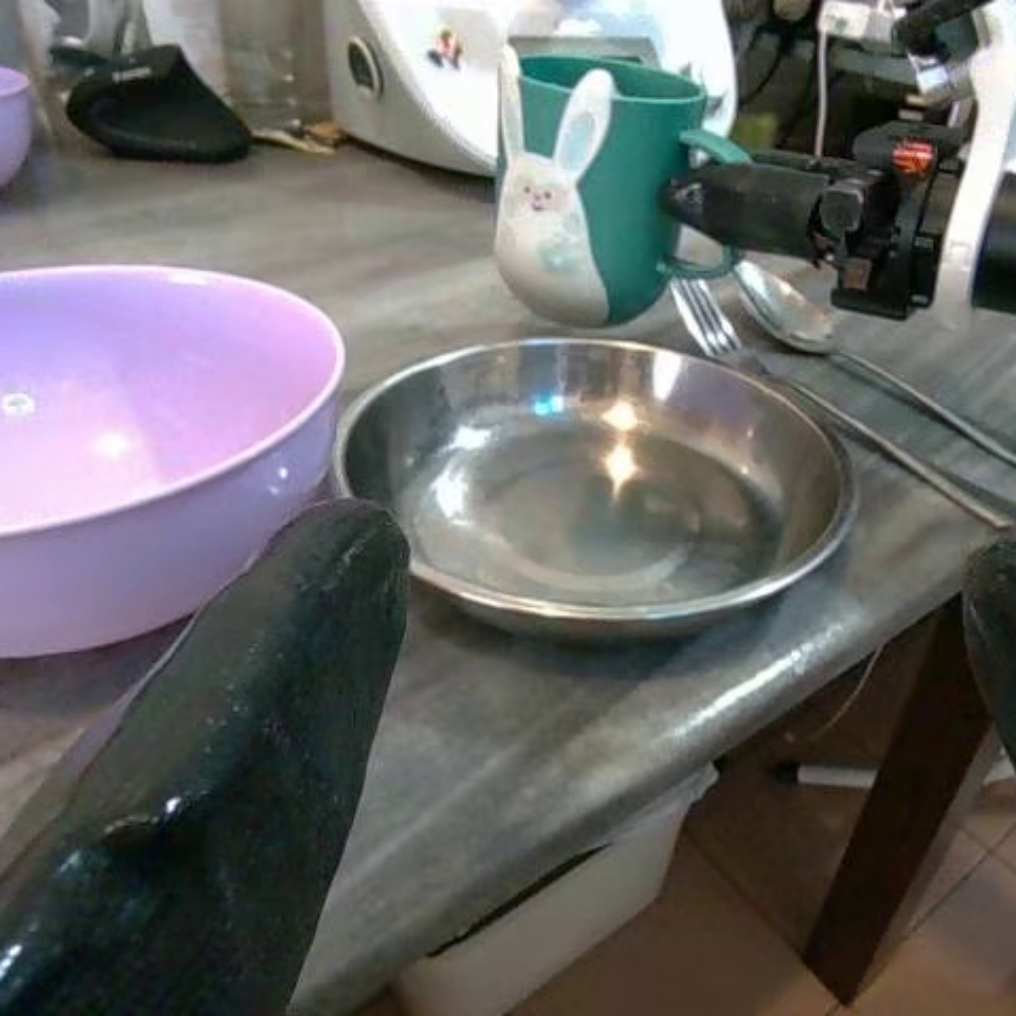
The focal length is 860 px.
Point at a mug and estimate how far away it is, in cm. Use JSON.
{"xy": [600, 132], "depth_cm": 29.6}
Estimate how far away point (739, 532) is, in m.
0.276
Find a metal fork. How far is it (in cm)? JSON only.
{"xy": [708, 322], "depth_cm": 39.4}
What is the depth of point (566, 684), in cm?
21.9
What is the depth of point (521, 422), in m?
0.304
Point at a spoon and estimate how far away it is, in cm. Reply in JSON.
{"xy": [792, 318], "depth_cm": 40.6}
